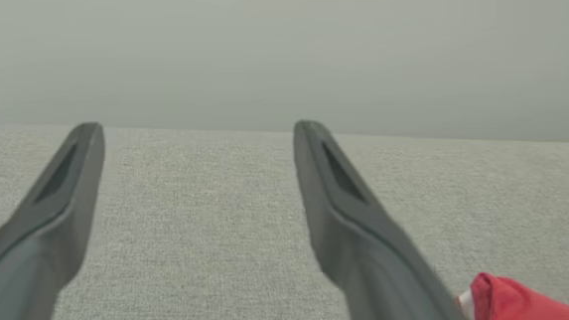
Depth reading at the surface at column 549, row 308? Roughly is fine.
30 centimetres
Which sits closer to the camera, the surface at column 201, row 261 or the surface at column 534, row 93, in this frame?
the surface at column 201, row 261
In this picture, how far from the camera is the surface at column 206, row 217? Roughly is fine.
37 centimetres
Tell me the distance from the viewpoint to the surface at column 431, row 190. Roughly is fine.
45 centimetres
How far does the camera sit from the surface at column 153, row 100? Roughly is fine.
72 centimetres
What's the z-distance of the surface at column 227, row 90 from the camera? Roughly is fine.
73 centimetres
